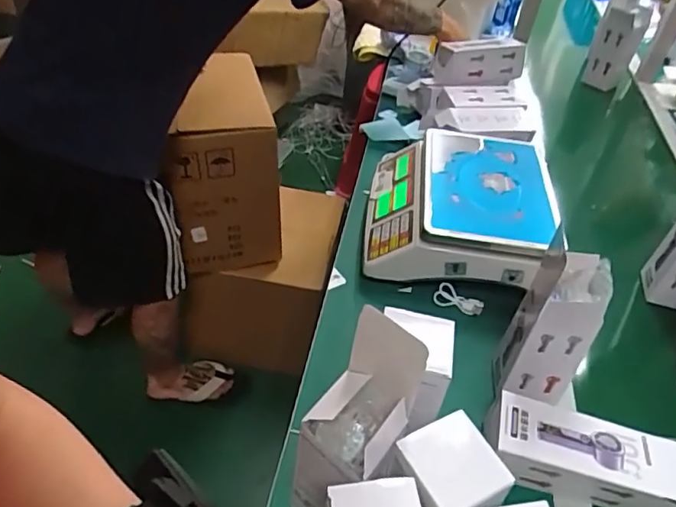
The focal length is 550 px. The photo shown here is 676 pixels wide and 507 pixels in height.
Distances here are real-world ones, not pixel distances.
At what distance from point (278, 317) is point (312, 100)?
1422 millimetres

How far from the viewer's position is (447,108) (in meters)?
1.040

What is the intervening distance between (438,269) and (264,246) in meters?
0.603

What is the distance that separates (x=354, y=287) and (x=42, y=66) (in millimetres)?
1069

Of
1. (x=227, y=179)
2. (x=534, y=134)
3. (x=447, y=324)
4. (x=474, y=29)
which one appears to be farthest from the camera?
(x=474, y=29)

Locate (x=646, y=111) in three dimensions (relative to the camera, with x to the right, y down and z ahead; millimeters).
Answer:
(771, -357, 1387)

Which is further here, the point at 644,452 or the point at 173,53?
the point at 173,53

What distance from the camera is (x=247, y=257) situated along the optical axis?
4.287 ft

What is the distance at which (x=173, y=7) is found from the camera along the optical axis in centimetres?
117.2

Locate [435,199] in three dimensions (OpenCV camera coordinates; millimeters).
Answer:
(143, -79, 814)

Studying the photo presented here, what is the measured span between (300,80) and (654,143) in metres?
1.479

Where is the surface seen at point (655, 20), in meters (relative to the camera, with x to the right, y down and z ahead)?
(0.840, -0.618, 1.466)

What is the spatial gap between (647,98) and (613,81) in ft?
0.294

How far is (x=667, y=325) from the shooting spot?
839mm

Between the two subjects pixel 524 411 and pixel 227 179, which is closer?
pixel 524 411

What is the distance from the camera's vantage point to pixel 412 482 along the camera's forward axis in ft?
1.428

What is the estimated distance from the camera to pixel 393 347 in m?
0.449

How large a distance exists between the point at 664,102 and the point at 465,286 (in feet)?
3.037

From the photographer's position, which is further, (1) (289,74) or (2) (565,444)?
(1) (289,74)

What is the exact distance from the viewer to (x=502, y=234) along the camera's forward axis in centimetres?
74.4

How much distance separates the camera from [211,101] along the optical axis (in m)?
1.483

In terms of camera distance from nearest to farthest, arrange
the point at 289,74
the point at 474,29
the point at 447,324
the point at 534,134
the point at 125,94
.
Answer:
the point at 447,324, the point at 534,134, the point at 125,94, the point at 474,29, the point at 289,74

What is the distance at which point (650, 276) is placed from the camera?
2.756 ft
